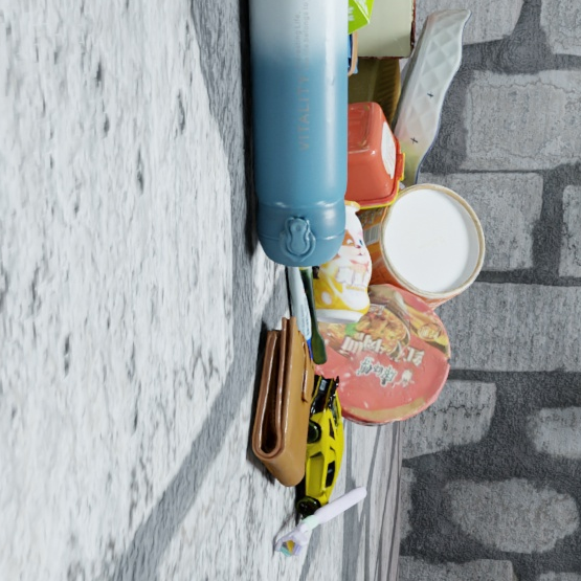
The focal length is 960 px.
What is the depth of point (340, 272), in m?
0.835
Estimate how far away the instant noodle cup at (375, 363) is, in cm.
97.9
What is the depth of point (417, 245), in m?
0.968
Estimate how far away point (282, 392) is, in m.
0.715
